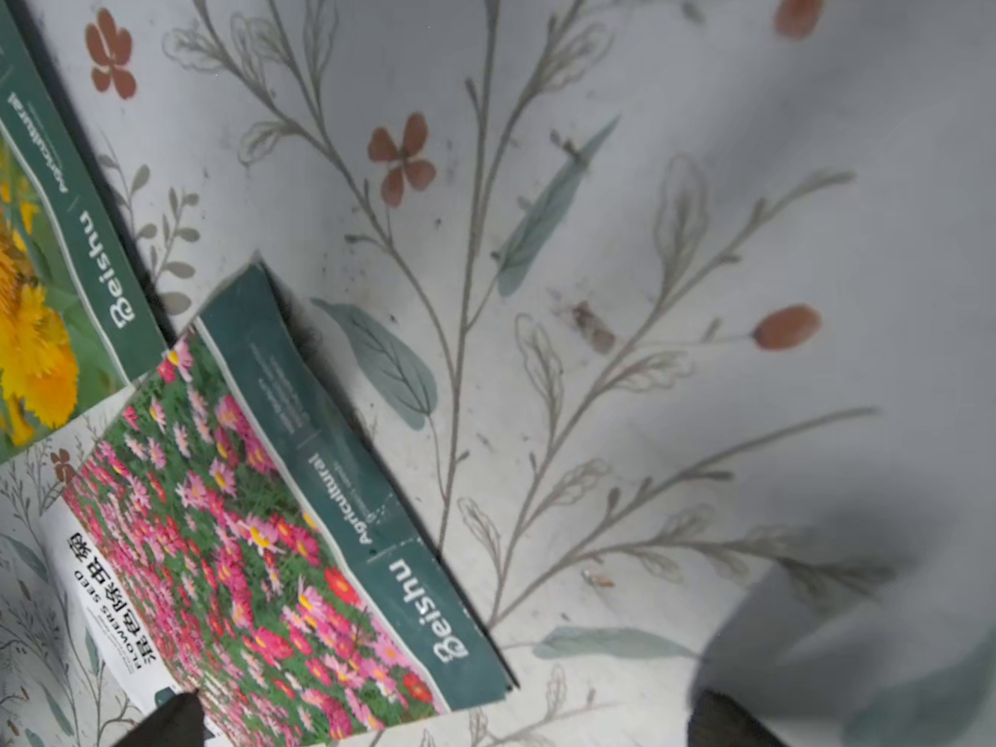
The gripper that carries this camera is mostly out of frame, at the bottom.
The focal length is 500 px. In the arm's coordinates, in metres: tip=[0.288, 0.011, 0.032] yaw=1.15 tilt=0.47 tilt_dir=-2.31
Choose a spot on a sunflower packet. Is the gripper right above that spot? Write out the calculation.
Sunflower packet: pixel (20, 330)
Spot straight below the gripper: (506, 634)
Offset right in the image ≈ -0.173 m
Offset up in the image ≈ 0.056 m
Image right, in the arm's axes = (cos(yaw), sin(yaw)) = (cos(1.15), sin(1.15)) = (0.408, 0.913)
Image up, in the arm's axes = (-sin(yaw), cos(yaw)) = (-0.913, 0.408)
Move = offset right × image right + offset up × image up = -0.173 × (0.408, 0.913) + 0.056 × (-0.913, 0.408) = (-0.122, -0.135) m
Target = tip + move = (0.288, 0.011) + (-0.122, -0.135) = (0.166, -0.124) m
Length of the move = √((-0.122)² + (-0.135)²) = 0.182 m
Lined up (within 0.02 m)? 0.182 ≥ 0.02, so no
